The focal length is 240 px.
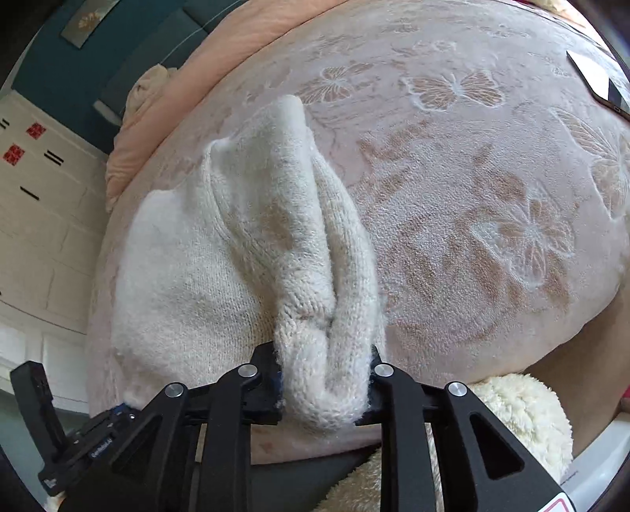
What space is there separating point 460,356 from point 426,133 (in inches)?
6.65

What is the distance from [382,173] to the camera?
173 mm

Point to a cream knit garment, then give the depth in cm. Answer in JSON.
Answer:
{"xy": [189, 284], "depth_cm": 14.7}

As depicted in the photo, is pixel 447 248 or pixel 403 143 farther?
pixel 403 143

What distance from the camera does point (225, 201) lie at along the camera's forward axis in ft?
0.522

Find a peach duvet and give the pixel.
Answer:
[236,47]

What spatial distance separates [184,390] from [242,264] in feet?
0.274

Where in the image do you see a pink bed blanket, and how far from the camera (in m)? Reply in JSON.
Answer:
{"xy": [492, 197], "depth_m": 0.123}

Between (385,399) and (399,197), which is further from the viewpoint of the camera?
(399,197)

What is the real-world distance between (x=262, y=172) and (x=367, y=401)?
0.136 meters

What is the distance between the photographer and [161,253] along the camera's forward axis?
175 millimetres

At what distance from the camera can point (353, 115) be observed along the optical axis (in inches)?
8.57

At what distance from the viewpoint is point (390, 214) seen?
0.517ft

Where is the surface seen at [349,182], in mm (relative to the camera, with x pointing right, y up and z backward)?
(27, 66, -185)

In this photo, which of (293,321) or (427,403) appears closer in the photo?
(427,403)

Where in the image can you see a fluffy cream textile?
(512,413)

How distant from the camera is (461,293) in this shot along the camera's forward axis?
0.118 m

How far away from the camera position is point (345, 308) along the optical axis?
0.326ft

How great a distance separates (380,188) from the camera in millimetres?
169

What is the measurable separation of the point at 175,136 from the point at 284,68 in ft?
1.571

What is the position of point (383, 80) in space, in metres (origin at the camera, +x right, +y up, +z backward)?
(0.080, 0.220, -0.221)
